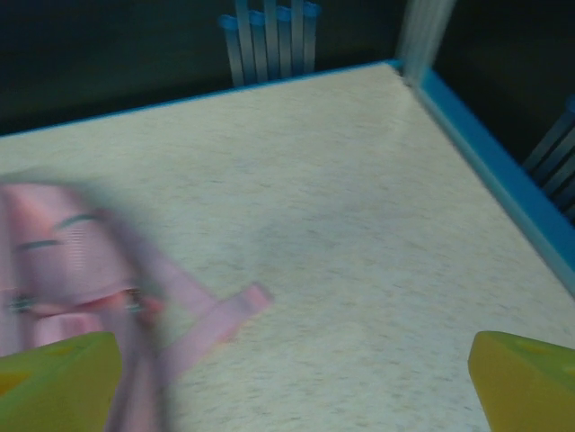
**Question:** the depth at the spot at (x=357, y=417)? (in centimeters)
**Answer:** The distance from the camera to the spot at (x=357, y=417) is 27.4 cm.

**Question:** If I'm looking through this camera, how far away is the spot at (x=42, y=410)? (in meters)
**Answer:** From the lens, the spot at (x=42, y=410) is about 0.067 m away.

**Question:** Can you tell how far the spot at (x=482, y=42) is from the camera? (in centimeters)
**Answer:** Looking through the camera, the spot at (x=482, y=42) is about 44.2 cm away.

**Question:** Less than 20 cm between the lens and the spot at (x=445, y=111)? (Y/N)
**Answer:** N

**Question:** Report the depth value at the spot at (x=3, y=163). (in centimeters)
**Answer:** Looking through the camera, the spot at (x=3, y=163) is about 43.6 cm away.

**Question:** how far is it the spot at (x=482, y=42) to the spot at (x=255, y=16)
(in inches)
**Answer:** Taking depth into account, the spot at (x=482, y=42) and the spot at (x=255, y=16) are 11.6 in apart.

